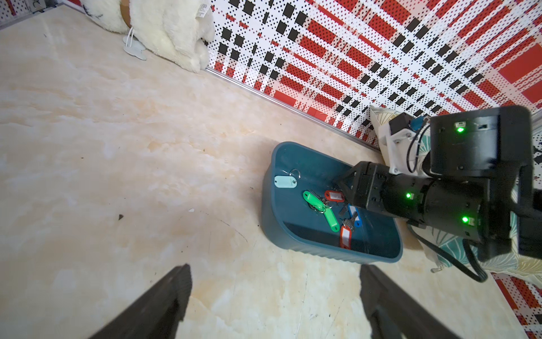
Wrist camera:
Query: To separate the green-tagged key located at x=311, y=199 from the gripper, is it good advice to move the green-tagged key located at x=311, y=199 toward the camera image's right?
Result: yes
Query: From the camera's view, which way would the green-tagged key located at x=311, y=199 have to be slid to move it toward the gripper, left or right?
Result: left
